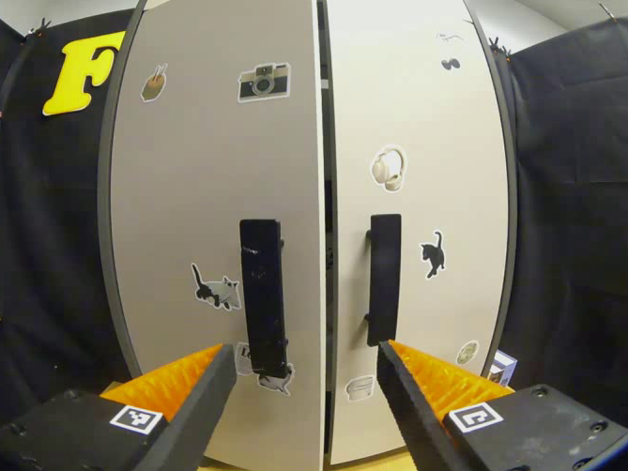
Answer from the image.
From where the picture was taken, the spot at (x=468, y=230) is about 11.5 in away.
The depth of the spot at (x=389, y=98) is 10.0 in.
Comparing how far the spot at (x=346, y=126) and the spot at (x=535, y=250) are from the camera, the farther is the spot at (x=535, y=250).
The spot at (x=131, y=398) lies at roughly 3.3 in from the camera.
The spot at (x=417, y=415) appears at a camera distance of 3.3 in.
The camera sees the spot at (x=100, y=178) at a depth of 11.5 in.
